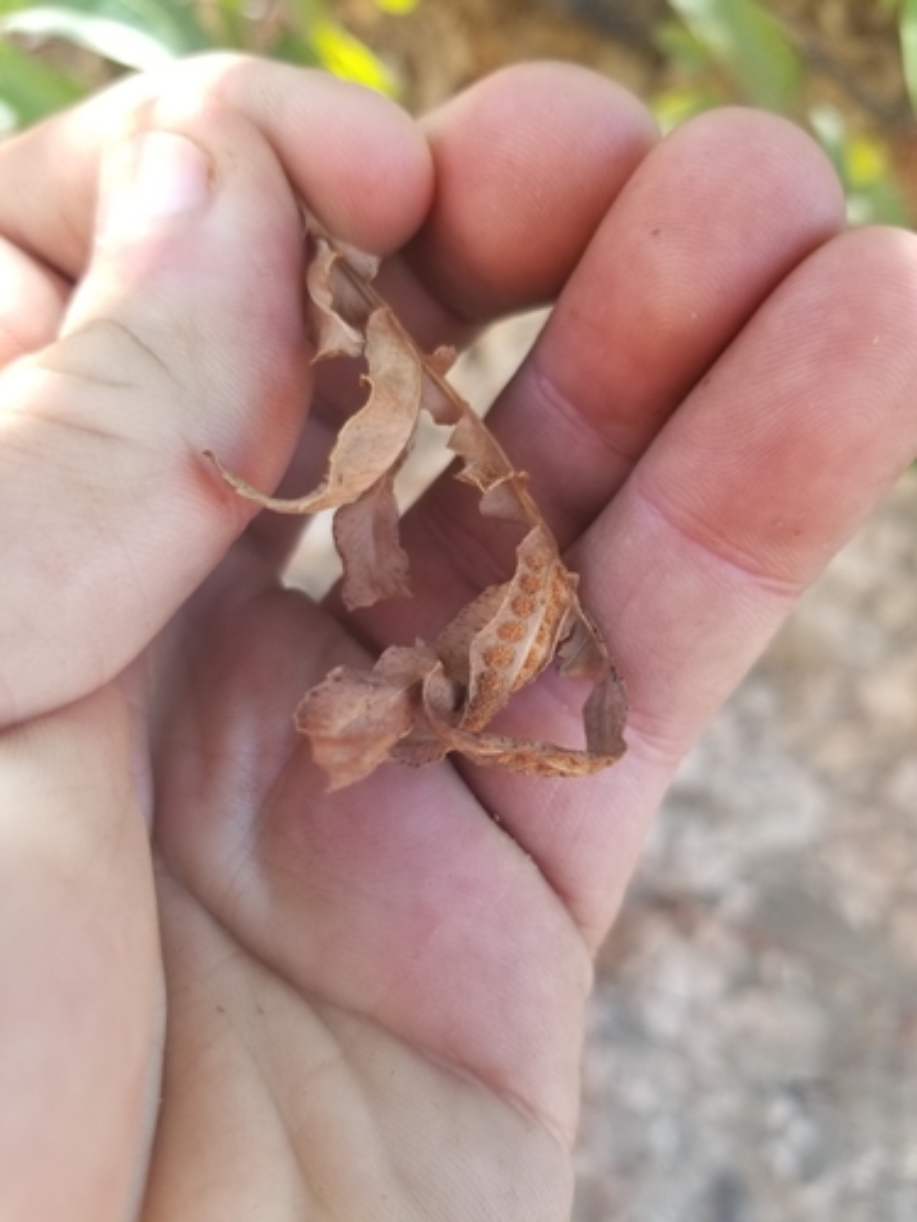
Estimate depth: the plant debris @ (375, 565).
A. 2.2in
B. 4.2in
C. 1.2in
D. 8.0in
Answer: D. 8.0in
